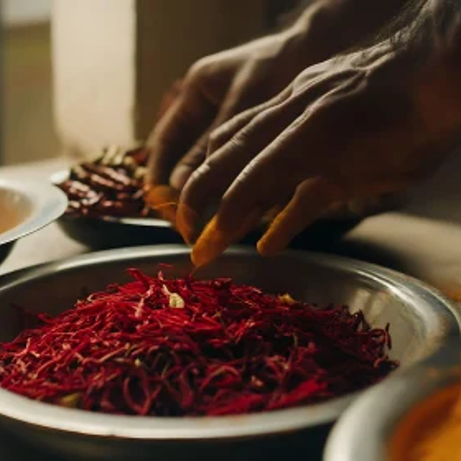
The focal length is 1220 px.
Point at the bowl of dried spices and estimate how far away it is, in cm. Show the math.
Pixel: (142, 224)
Endpoints: (50, 178), (395, 204)
Span in pixels = √((395 - 50)² + (204 - 178)²) = 346 px
True span ≈ 23.2 cm
Distance = focal length · true span / span in pixels = 1220 · 23.2 / 346 = 81.8 cm
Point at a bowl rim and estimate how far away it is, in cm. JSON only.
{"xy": [139, 428], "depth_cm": 50.2}
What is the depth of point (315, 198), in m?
0.659
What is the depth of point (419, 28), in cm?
65.5
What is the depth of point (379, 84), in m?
0.656
